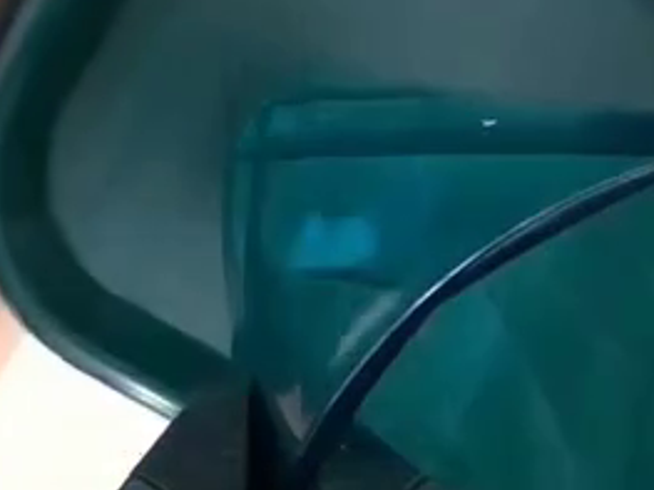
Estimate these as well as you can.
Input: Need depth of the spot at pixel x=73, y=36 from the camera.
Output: Somewhere near 23cm.
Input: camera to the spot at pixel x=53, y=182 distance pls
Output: It's roughly 24cm from the lens.
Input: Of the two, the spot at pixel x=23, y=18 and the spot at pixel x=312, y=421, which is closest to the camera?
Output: The spot at pixel x=312, y=421, by the look of it.
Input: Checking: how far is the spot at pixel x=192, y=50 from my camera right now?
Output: Looks like 24cm.
